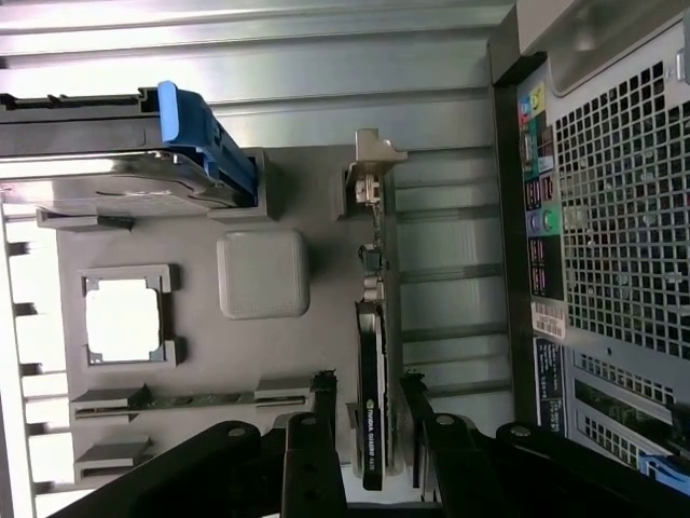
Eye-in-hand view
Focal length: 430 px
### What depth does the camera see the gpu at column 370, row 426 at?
Depth: 206 millimetres.

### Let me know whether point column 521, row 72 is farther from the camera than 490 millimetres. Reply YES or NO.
NO

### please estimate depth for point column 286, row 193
It's 273 millimetres away.

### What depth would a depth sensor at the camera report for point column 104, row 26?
It's about 276 millimetres away.

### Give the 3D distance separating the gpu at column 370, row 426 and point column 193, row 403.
My estimate is 120 millimetres.

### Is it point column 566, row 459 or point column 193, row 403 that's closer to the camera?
It looks like point column 566, row 459 is nearer.

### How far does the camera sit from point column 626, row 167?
Somewhere near 179 millimetres.

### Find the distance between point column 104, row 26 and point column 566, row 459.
Estimated: 341 millimetres.

